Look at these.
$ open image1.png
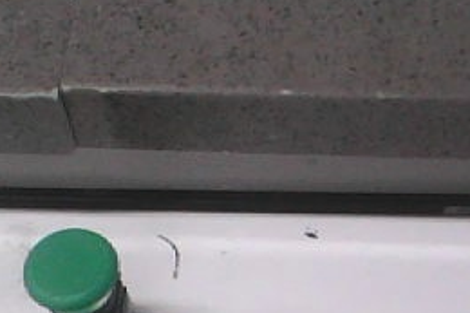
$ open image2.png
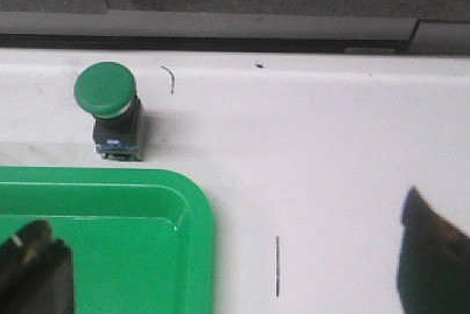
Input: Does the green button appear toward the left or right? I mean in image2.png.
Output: Left
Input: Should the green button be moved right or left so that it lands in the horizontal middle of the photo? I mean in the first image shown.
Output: Right
